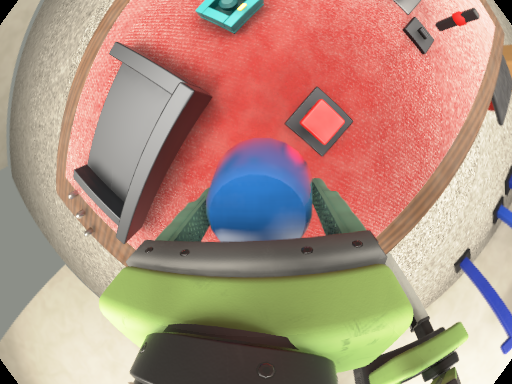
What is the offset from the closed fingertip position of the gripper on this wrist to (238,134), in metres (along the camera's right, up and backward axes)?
(-0.038, 0.102, -0.125)

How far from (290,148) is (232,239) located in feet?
0.286

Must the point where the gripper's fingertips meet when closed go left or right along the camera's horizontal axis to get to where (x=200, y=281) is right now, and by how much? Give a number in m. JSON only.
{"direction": "left", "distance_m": 0.027}

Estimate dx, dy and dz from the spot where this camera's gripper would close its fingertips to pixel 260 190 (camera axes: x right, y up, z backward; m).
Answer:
(-0.005, 0.002, 0.076)

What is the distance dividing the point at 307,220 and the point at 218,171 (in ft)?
0.233

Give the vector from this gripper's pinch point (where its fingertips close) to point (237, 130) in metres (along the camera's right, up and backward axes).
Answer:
(-0.040, 0.109, -0.122)

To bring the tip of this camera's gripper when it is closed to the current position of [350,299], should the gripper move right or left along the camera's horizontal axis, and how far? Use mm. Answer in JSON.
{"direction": "right", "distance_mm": 19}

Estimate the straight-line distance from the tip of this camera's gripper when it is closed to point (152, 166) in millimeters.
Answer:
188

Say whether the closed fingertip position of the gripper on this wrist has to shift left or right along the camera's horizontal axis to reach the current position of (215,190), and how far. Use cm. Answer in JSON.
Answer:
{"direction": "left", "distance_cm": 3.3}

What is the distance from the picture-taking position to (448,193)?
3.613ft

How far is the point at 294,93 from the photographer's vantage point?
27.5cm

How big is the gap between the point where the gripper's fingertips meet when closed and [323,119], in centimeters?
17.2

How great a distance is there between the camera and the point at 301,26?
22.3 centimetres

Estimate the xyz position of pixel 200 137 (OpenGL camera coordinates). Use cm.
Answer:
(-10.2, 10.0, -31.7)

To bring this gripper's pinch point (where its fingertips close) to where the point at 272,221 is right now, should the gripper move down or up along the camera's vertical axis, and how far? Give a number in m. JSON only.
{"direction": "down", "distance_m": 0.018}

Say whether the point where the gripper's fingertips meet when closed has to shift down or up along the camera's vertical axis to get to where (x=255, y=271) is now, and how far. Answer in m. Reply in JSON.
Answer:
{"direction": "down", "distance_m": 0.026}

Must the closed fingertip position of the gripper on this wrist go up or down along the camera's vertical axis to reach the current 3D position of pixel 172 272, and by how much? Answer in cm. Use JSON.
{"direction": "down", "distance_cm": 3.1}

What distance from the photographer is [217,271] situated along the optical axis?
61mm

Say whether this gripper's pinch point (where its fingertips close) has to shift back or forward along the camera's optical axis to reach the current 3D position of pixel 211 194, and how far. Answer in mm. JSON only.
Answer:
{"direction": "back", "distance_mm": 69}

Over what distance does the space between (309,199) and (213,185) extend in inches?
2.51
